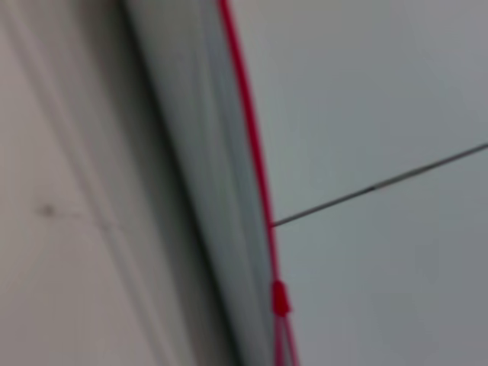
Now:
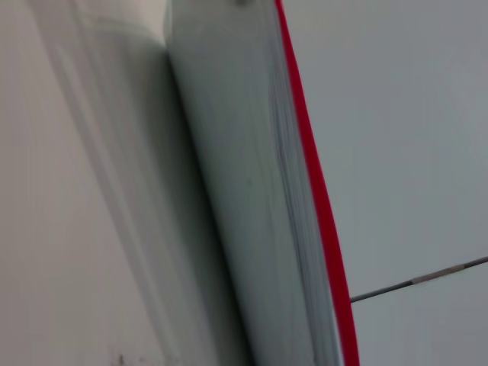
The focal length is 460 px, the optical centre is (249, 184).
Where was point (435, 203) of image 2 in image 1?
[397, 107]
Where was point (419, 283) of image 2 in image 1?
[380, 187]
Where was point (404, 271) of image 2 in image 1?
[368, 176]
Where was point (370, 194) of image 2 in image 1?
[333, 100]
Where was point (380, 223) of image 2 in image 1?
[343, 129]
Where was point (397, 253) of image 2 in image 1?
[361, 159]
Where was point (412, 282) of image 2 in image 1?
[374, 187]
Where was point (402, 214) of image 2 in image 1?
[366, 119]
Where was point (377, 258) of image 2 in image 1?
[341, 164]
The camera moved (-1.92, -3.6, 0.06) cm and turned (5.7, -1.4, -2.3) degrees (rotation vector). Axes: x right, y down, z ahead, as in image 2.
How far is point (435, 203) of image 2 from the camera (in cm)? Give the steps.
In image 1: (397, 107)
Lens distortion: small
Without the rotation = (397, 107) rotated by (-5.7, 1.4, 2.3) degrees = (410, 159)
Parallax in y = 159 - 203 = -44 px
Pixels from centre = 159 - 184 = -25 px
Depth = (focal length · move down - pixels from centre · move ahead) / parallax = (460 · (-3.6) - (-25) · 0.06) / (-44) = (-1656 - (-1.5)) / (-44) = -1654.5 / (-44) = 37.6 cm
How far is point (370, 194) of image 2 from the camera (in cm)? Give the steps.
In image 1: (333, 100)
Lens distortion: small
Without the rotation = (333, 100) rotated by (-5.7, 1.4, 2.3) degrees = (346, 150)
Parallax in y = 150 - 194 = -44 px
Pixels from centre = 150 - 184 = -34 px
Depth = (focal length · move down - pixels from centre · move ahead) / parallax = (460 · (-3.6) - (-34) · 0.06) / (-44) = (-1656 - (-2.04)) / (-44) = -1653.96 / (-44) = 37.6 cm
